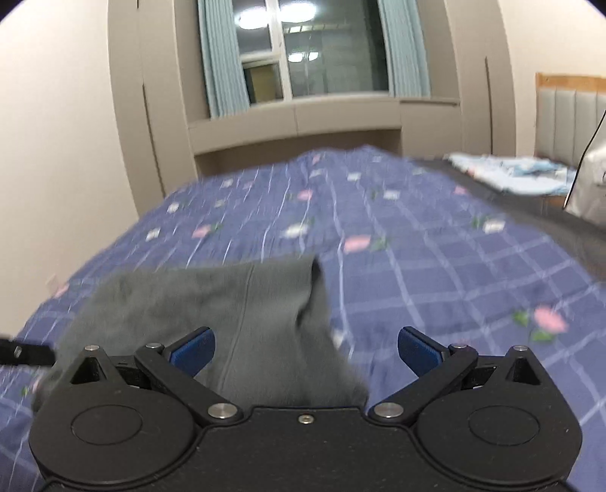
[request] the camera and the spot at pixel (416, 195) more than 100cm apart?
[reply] No
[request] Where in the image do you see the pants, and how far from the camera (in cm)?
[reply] (212, 302), 21.6cm
